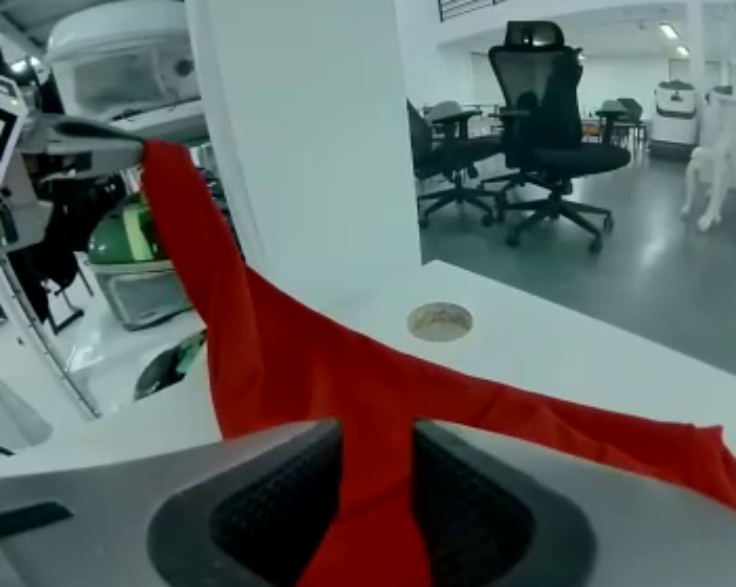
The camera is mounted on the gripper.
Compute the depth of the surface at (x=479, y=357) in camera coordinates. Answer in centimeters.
The surface at (x=479, y=357) sits 23.7 cm from the camera.
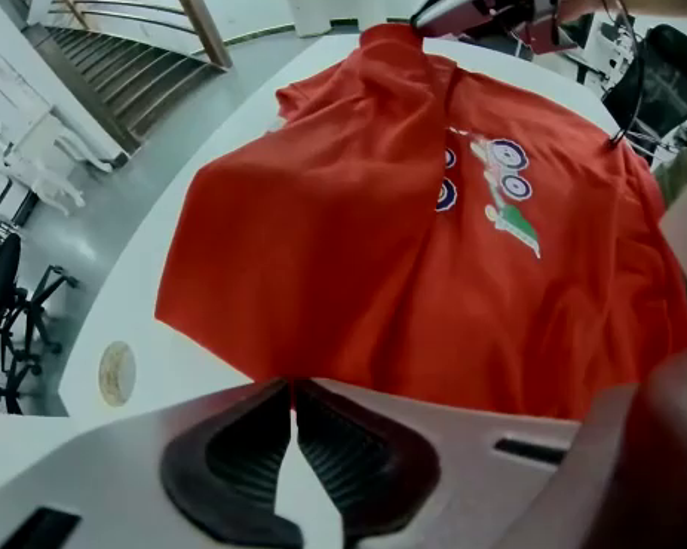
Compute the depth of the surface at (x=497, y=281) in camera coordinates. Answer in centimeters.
The surface at (x=497, y=281) sits 13.5 cm from the camera.
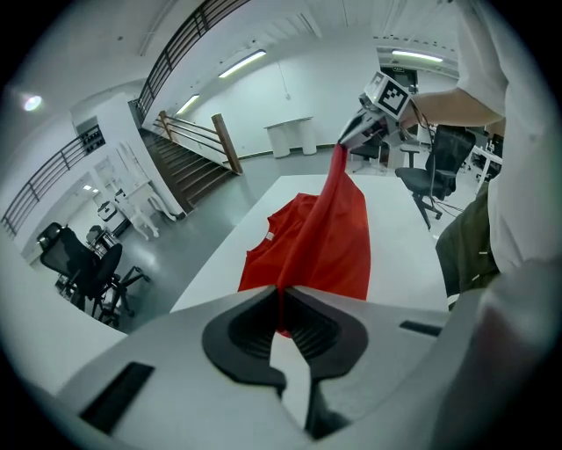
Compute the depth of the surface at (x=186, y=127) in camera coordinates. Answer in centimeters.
The surface at (x=186, y=127) sits 263.5 cm from the camera.
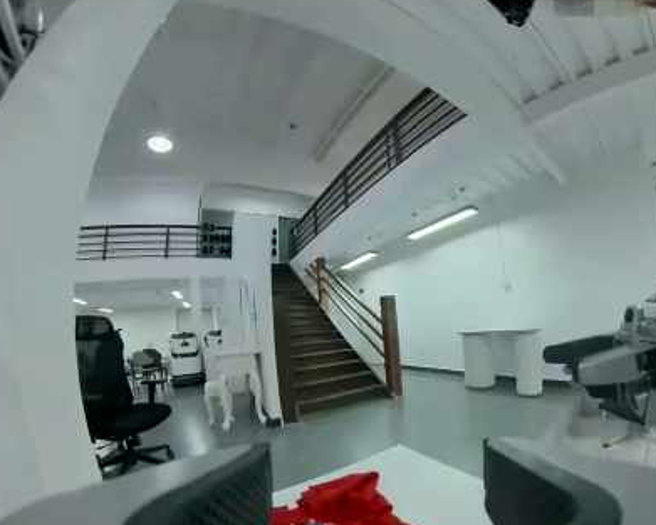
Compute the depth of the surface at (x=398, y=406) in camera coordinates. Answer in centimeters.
The surface at (x=398, y=406) sits 234.9 cm from the camera.
